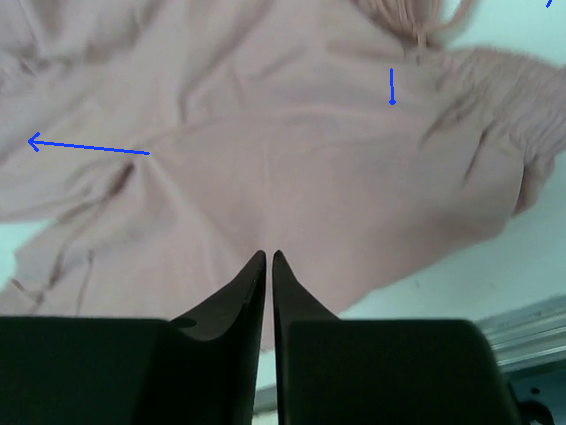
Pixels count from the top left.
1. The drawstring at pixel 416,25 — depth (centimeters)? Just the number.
22.8
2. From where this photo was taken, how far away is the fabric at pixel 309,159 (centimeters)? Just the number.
28.3
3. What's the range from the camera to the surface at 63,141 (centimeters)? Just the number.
36.6
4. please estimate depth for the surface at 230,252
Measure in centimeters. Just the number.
34.1
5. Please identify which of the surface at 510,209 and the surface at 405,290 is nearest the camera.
surface at 510,209
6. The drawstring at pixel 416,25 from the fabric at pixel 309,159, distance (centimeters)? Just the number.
11.8
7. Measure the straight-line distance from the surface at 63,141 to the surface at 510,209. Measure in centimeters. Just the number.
42.2
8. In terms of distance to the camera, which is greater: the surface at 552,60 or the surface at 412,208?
surface at 412,208
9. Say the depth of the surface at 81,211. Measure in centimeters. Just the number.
39.2
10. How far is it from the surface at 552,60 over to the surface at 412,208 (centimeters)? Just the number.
12.5
